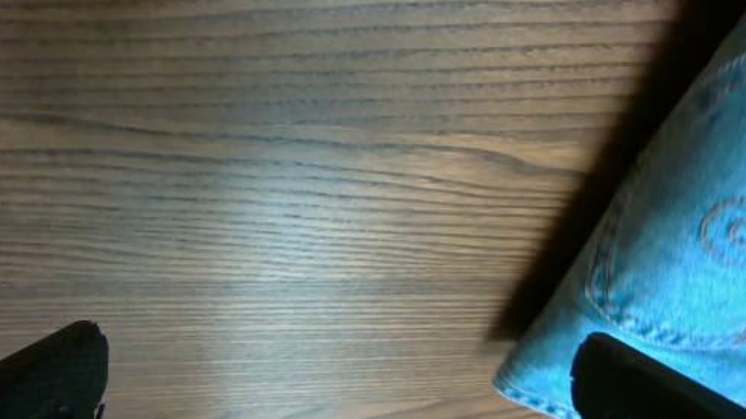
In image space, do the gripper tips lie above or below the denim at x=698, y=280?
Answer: In the image, the gripper tips are below the denim at x=698, y=280.
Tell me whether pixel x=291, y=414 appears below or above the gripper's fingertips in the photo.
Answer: In the photo, pixel x=291, y=414 is below the gripper's fingertips.
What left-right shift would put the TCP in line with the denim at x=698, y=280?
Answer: I'd say 5 inches right.
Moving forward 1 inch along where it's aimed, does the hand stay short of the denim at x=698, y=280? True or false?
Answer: true
